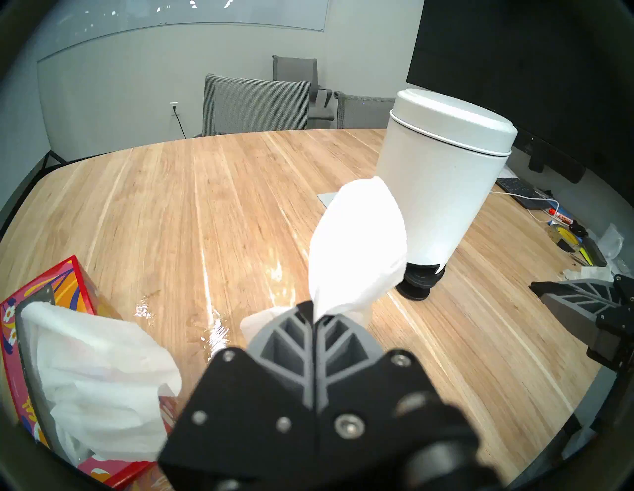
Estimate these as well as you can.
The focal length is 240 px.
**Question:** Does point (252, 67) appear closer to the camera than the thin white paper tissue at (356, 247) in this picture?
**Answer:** nope

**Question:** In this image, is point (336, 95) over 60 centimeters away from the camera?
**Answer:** yep

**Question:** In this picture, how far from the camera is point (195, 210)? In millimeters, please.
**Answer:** 482 millimeters

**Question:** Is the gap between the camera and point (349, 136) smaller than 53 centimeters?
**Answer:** nope

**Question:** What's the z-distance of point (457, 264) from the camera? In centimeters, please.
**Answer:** 45.4 centimeters

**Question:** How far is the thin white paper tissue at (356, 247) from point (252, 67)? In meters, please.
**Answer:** 2.698 meters

